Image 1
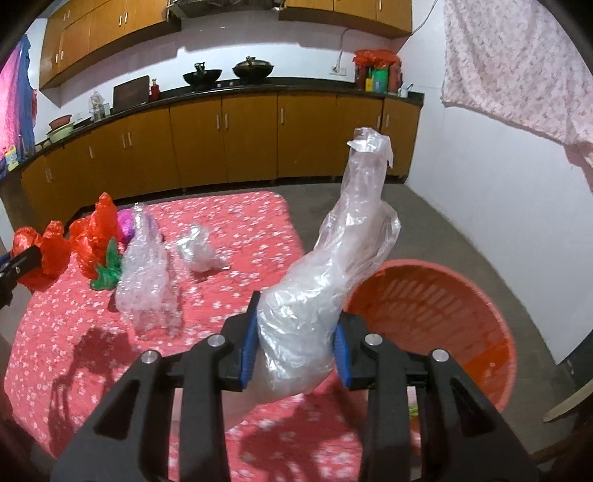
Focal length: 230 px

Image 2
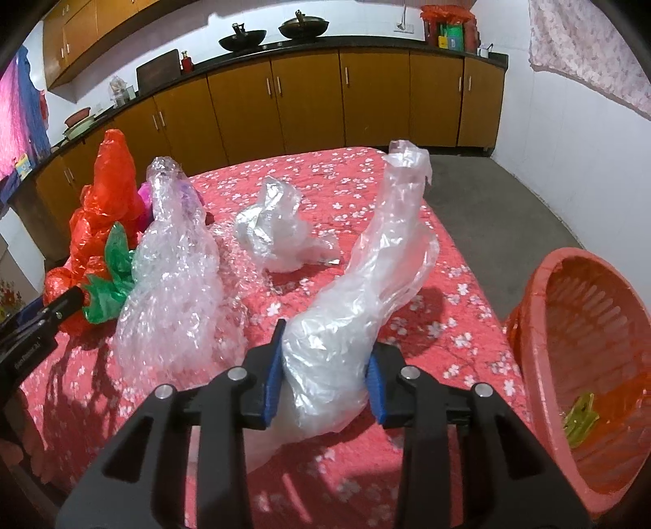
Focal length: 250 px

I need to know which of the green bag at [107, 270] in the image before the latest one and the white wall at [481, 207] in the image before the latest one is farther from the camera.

the white wall

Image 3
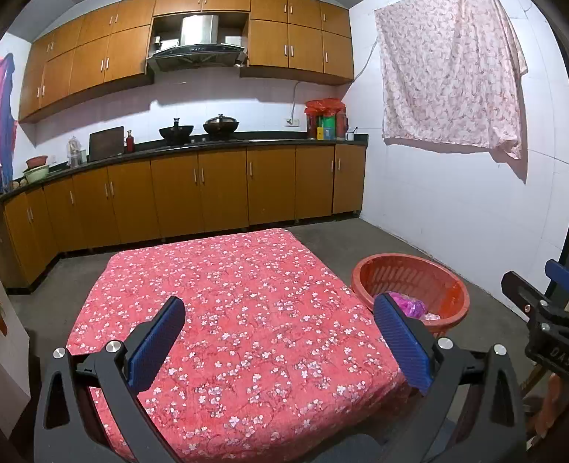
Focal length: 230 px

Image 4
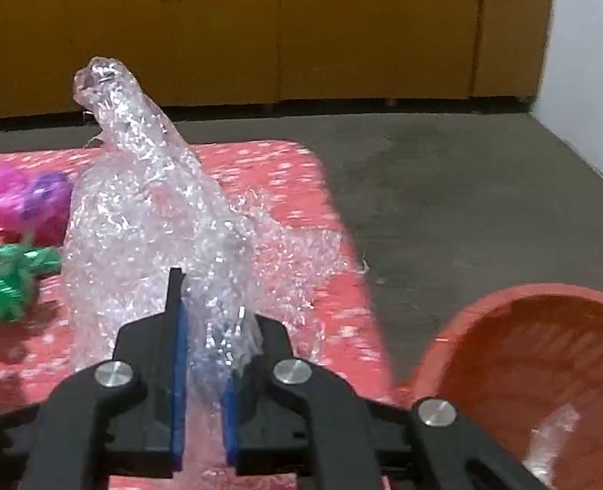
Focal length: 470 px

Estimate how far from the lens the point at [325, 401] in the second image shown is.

84 mm

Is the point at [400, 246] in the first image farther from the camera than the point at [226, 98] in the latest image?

nope

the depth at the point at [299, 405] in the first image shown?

165 mm

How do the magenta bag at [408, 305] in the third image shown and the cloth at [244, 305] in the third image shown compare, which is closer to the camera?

the cloth

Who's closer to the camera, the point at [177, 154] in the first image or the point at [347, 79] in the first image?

the point at [177, 154] in the first image

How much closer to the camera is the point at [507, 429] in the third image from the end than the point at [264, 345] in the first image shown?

44 mm

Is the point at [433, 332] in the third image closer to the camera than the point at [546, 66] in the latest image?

yep

